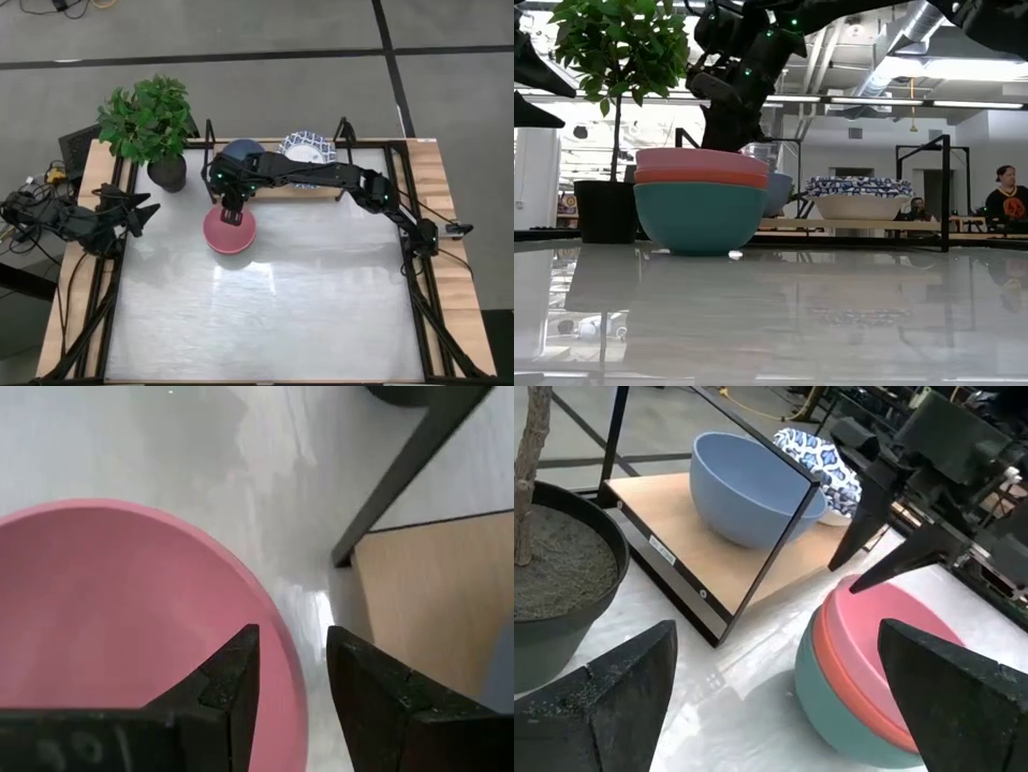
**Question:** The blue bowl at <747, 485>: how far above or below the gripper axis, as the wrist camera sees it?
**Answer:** Target offset 18 mm up.

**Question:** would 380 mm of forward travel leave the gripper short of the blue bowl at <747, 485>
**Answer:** no

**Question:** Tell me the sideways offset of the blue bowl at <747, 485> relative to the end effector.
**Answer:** Probably 10 mm left.

